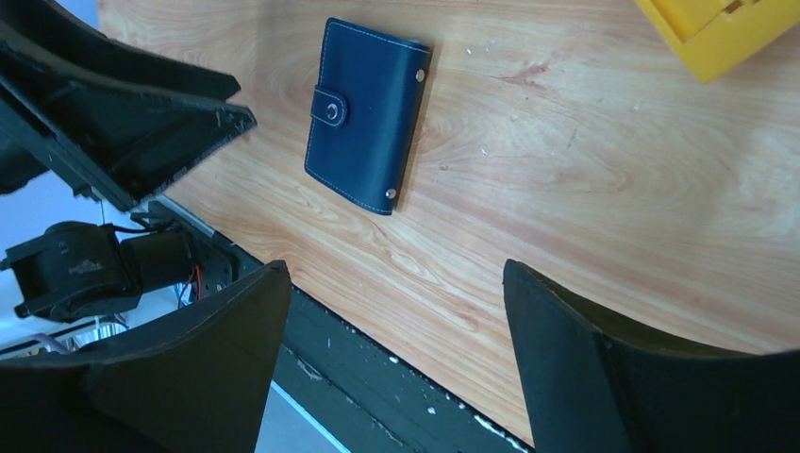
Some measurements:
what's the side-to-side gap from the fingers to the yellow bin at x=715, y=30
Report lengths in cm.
right 10.3
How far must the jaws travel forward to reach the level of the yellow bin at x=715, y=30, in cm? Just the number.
4.2
